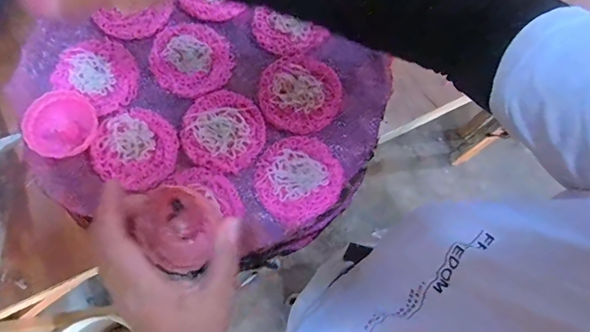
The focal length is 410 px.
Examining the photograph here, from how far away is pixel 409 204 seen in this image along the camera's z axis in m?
1.431

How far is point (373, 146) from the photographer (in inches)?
15.34

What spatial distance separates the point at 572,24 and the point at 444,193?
114.9 cm

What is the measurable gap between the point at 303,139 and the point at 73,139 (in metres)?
0.213

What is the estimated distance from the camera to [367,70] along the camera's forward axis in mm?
409

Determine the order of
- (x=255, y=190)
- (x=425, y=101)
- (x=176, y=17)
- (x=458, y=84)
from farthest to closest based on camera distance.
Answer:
(x=425, y=101) > (x=176, y=17) > (x=255, y=190) > (x=458, y=84)

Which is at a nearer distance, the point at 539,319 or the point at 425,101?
the point at 539,319

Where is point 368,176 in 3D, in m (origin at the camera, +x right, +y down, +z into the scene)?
(0.250, 0.037, 1.419)

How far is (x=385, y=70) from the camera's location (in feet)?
1.332

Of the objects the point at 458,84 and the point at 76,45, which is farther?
the point at 76,45

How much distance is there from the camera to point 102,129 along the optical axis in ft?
1.242

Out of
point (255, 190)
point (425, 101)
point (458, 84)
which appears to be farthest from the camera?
point (425, 101)

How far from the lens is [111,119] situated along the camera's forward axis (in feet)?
1.247

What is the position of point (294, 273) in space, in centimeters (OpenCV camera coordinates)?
(-0.3, 35.1, 133.0)

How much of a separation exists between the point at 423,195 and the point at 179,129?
1.198 m

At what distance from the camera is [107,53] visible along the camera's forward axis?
401mm

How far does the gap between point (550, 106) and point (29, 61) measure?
0.436 meters

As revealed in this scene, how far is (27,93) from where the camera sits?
0.376 meters

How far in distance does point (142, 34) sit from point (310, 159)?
0.703ft

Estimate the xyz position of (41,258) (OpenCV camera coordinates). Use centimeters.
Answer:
(-28.5, 10.4, 44.6)

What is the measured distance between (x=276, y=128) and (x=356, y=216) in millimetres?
985

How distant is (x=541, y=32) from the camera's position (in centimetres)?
26.3

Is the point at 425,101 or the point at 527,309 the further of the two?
the point at 425,101
